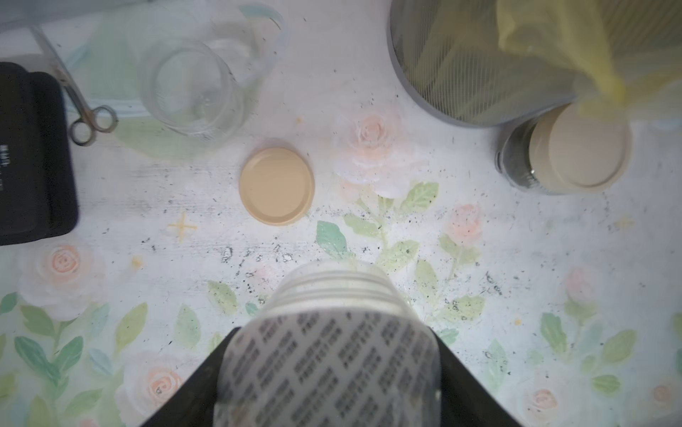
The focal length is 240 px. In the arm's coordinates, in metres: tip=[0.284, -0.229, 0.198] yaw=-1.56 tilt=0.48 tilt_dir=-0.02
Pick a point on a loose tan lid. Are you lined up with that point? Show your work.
Loose tan lid: at (276, 187)
Spot straight below the gripper: (331, 254)
Error right in the picture: about -0.060 m
Error up in the picture: about 0.073 m
Picture right, in the arm's axes = (cos(yaw), sin(yaw)) = (cos(-1.56), sin(-1.56)) = (0.011, -1.000)
Picture up, in the arm's axes = (-sin(yaw), cos(yaw)) = (1.000, 0.011)
Move = error right * picture right + error up * picture up = -0.060 * (0.011, -1.000) + 0.073 * (1.000, 0.011) = (0.072, 0.061) m
Target = tip + move = (0.284, -0.229) + (0.072, 0.061) = (0.356, -0.168) m
Length of the move = sqrt(0.072^2 + 0.061^2) = 0.094 m
Lined up (within 0.02 m)? 0.094 >= 0.02, so no
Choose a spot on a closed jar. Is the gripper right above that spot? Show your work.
Closed jar: at (575, 151)
Spot straight below the gripper: (331, 254)
Error right in the picture: about 0.222 m
Error up in the picture: about 0.097 m
Picture right, in the arm's axes = (cos(yaw), sin(yaw)) = (cos(-1.56), sin(-1.56)) = (0.011, -1.000)
Picture up, in the arm's axes = (-sin(yaw), cos(yaw)) = (1.000, 0.011)
Move = error right * picture right + error up * picture up = 0.222 * (0.011, -1.000) + 0.097 * (1.000, 0.011) = (0.099, -0.221) m
Target = tip + move = (0.284, -0.229) + (0.099, -0.221) = (0.383, -0.450) m
Length of the move = sqrt(0.099^2 + (-0.221)^2) = 0.242 m
Lined up (within 0.02 m)? 0.242 >= 0.02, so no
